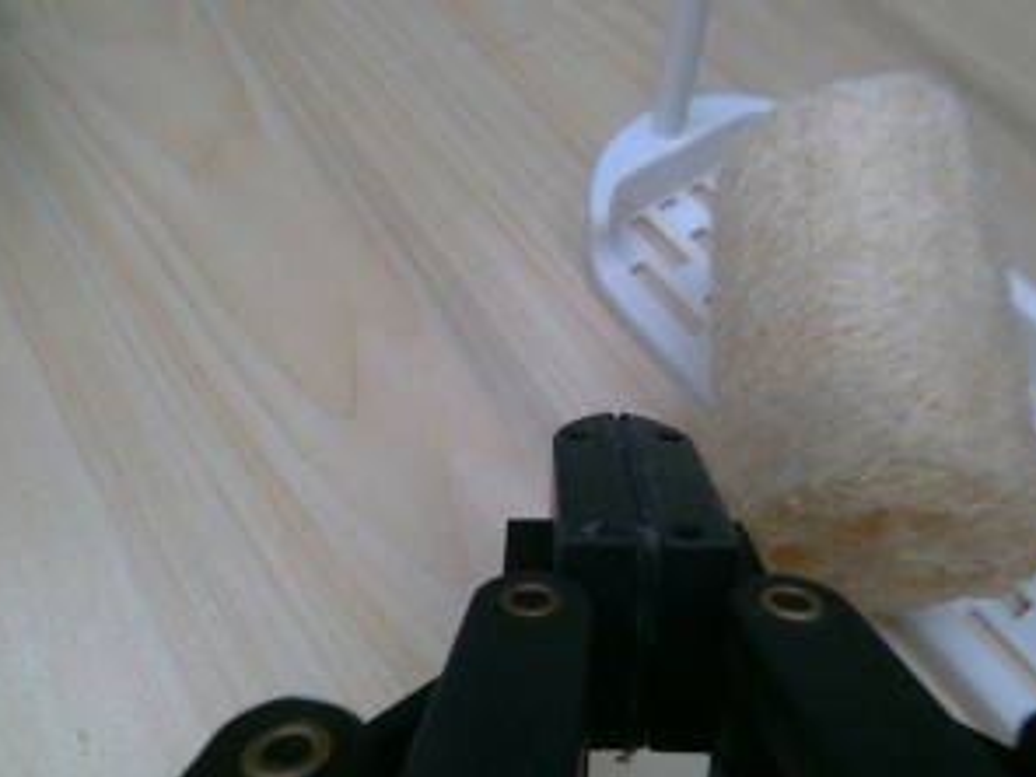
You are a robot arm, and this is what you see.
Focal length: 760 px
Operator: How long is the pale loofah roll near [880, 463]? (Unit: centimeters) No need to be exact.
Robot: Approximately 9 cm.
